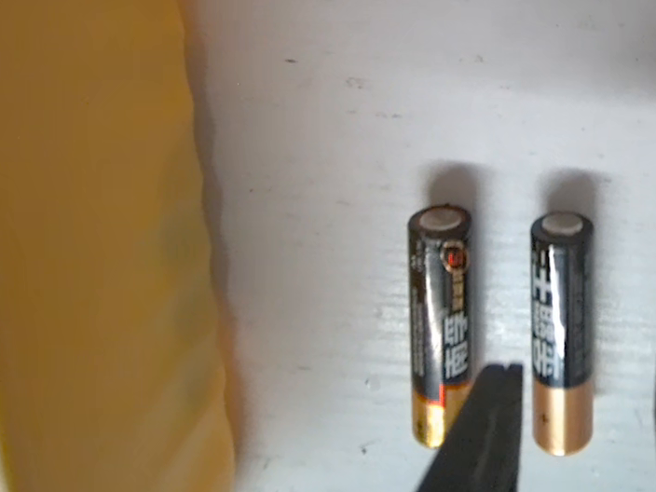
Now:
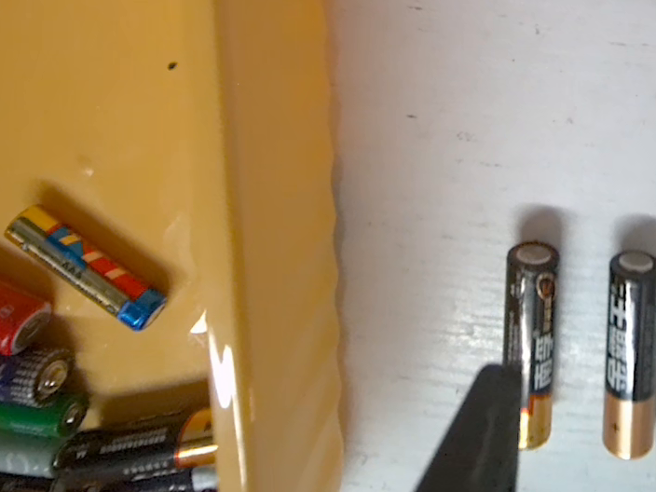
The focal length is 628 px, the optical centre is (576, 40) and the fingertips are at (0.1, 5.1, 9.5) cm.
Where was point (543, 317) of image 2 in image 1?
[452, 293]
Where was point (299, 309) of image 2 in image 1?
[131, 307]
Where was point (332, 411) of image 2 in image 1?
[208, 413]
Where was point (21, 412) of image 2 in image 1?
out of view
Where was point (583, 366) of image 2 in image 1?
[511, 349]
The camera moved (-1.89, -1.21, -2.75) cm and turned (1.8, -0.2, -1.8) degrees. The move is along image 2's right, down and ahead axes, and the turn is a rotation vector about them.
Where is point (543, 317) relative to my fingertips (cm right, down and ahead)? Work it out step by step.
Match in image 1: (452, 293)
Lens distortion: small
Without the rotation = (452, 293) rotated by (-1.8, 0.2, 1.8) degrees = (444, 312)
Parallax in x = 444 - 543 = -99 px
Pixels from centre = 444 - 576 = -132 px
Depth = (focal length * move right - pixels from centre * move ahead) / parallax = (628 * (-1.89) - (-132) * (-2.75)) / (-99) = (-1186.92 - 363) / (-99) = -1549.92 / (-99) = 15.7 cm
Right of the camera ≈ -0.8 cm
Down from the camera ≈ 6.5 cm
Offset = (right, down, depth) - fingertips = (-0.8, 6.5, 15.7) - (0.1, 5.1, 9.5) = (-0.9, 1.4, 6.2) cm
Between the fingers? no
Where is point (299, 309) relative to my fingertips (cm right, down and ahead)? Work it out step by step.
Match in image 1: (131, 307)
Lens distortion: small
Without the rotation = (131, 307) rotated by (-1.8, 0.2, 1.8) degrees = (120, 316)
Parallax in x = 120 - 299 = -179 px
Pixels from centre = 120 - 576 = -456 px
Depth = (focal length * move right - pixels from centre * move ahead) / parallax = (628 * (-1.89) - (-456) * (-2.75)) / (-179) = (-1186.92 - 1254) / (-179) = -2440.92 / (-179) = 13.6 cm
Right of the camera ≈ -6.0 cm
Down from the camera ≈ 5.5 cm
Offset = (right, down, depth) - fingertips = (-6.0, 5.5, 13.6) - (0.1, 5.1, 9.5) = (-6.1, 0.4, 4.1) cm
Between the fingers? no
